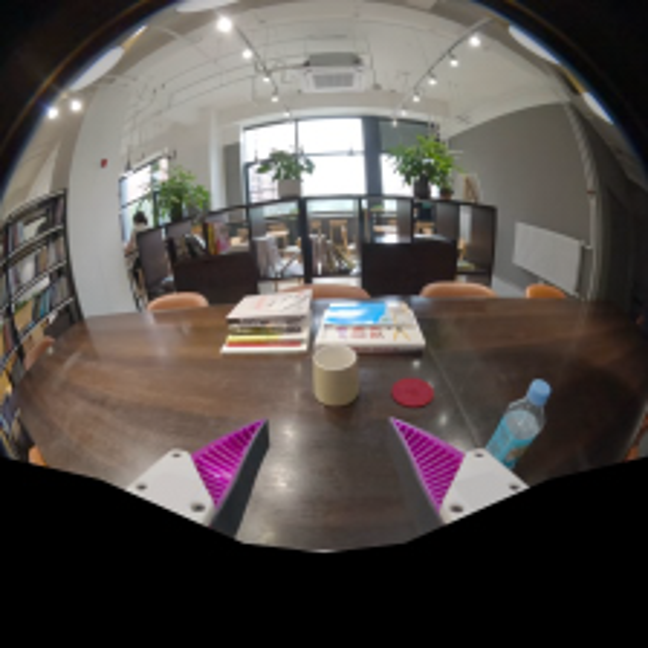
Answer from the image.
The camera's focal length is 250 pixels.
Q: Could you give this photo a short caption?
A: Mug, books and bottle on a wooden table
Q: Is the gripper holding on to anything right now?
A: No, nothing
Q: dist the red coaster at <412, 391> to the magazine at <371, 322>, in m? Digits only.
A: 0.3
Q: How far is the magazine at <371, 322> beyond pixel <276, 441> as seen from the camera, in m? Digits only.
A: 0.3
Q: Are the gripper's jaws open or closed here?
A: Open
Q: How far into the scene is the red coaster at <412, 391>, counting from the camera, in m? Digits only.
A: 0.5
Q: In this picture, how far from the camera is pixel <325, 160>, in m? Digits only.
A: 5.1
